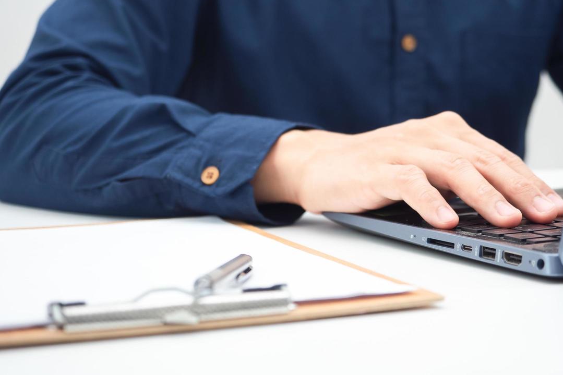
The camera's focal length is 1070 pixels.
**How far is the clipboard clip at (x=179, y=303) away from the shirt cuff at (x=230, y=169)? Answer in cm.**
25.0 centimeters.

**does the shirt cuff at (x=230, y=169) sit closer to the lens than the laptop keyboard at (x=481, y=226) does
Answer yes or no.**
No.

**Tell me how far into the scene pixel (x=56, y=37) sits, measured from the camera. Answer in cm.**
86.5 centimeters.

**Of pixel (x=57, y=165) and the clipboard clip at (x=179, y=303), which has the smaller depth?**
The clipboard clip at (x=179, y=303).

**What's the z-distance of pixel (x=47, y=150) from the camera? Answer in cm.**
76.4 centimeters.

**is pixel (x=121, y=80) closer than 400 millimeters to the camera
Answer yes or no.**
No.

